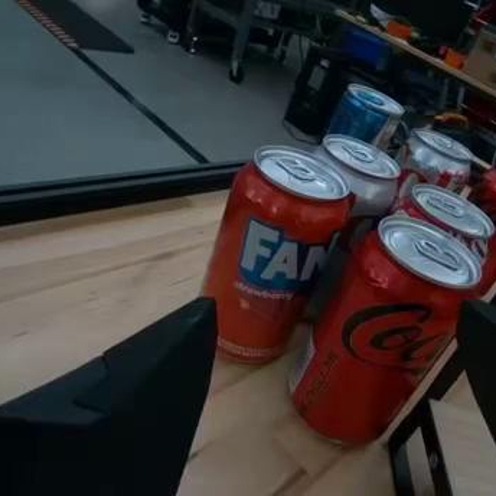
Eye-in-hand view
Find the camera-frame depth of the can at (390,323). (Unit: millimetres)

219 millimetres from the camera.

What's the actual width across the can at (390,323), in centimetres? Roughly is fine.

Close to 6 centimetres.

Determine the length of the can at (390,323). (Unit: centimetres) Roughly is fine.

Somewhere around 13 centimetres.

